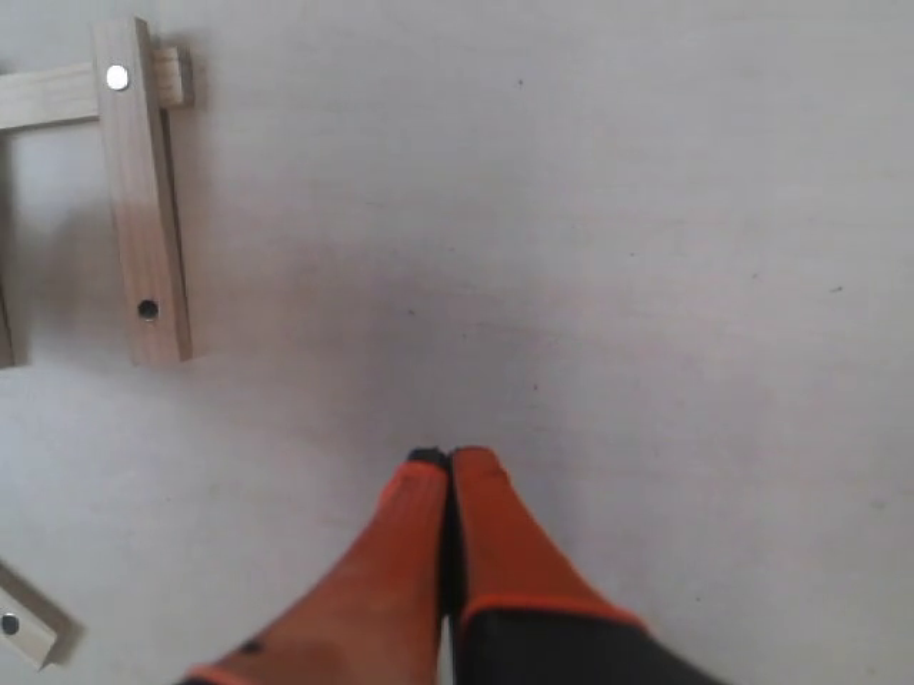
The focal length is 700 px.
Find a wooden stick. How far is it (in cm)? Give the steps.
Position in the image: (129, 110)
Endpoints: (111, 195), (171, 187)
Apparent span = sqrt((171 - 111)^2 + (195 - 187)^2) = 61 px
Physical span: about 2.0 cm
Depth = focal length * physical span / apparent span = 700 * 2.0 / 61 = 23.0 cm
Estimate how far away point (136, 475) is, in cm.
24.9
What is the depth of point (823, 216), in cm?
20.1
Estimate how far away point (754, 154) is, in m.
0.204
